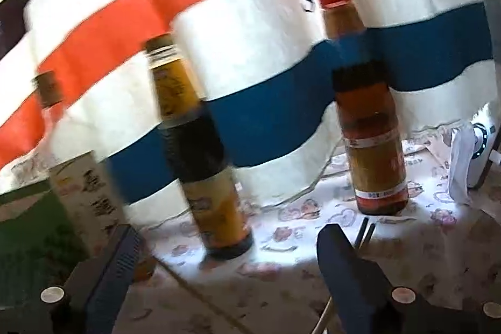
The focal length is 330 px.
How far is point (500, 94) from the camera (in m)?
0.247
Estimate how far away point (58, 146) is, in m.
0.316
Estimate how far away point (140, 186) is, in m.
0.372
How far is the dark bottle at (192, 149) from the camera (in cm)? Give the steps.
Real span: about 24.2 cm
Opposite edges: (149, 40), (236, 256)
Span in the image = sqrt((236 - 149)^2 + (256 - 40)^2) = 233 px
Distance from the camera = focal length * real span / span in the image = 330 * 24.2 / 233 = 34.3 cm
